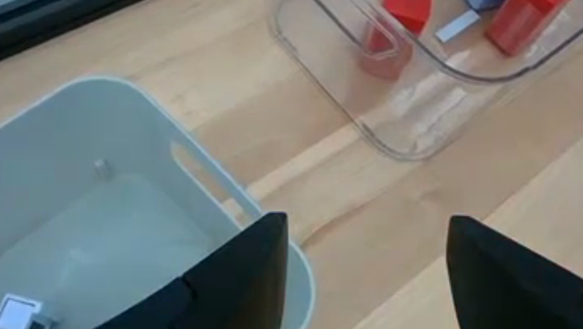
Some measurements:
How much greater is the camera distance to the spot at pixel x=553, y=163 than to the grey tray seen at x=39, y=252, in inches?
2.3 in.
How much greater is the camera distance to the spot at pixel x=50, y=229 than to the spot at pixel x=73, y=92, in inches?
2.1 in.
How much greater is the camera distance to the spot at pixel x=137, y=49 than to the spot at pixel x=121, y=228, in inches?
1.9 in.
